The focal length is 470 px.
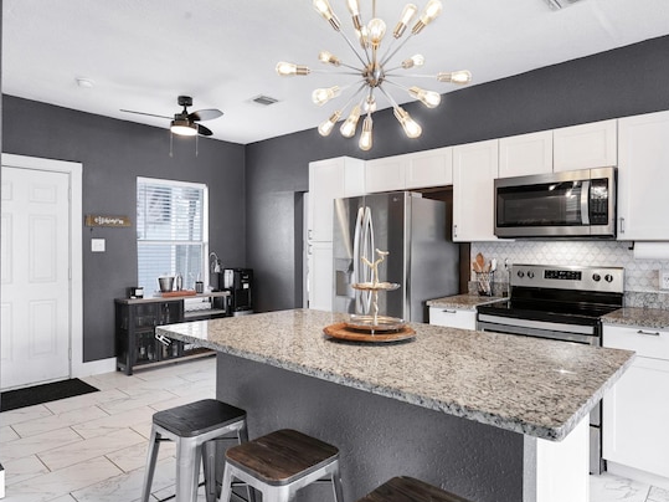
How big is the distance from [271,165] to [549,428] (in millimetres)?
5337

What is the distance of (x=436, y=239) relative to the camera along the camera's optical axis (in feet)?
12.8

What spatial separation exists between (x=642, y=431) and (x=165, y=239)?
16.2ft

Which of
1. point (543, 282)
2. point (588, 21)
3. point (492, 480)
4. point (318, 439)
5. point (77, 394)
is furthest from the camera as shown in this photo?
point (77, 394)

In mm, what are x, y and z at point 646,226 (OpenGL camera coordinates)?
(1921, 150, -2862)

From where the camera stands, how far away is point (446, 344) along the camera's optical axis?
1863mm

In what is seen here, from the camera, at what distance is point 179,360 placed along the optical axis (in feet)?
17.5

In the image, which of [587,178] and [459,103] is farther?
[459,103]

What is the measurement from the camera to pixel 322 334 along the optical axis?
2034mm

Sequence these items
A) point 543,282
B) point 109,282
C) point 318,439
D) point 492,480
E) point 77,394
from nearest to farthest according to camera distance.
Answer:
point 492,480
point 318,439
point 543,282
point 77,394
point 109,282

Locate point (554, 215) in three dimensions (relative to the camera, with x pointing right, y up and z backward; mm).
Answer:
(1509, 243, -3190)

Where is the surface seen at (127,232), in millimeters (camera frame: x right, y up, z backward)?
(-2300, 201, -5193)

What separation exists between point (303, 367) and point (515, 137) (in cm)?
271

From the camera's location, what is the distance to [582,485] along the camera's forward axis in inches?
65.2

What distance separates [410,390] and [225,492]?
0.87 meters

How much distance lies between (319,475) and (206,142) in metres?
5.11

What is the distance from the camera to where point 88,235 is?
4879 mm

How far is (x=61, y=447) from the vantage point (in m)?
3.18

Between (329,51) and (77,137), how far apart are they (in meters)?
3.01

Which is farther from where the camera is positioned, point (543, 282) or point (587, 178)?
point (543, 282)

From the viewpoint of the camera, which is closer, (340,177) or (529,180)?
(529,180)

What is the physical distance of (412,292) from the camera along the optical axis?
3.64m

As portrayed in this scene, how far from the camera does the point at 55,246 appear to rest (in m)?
4.67
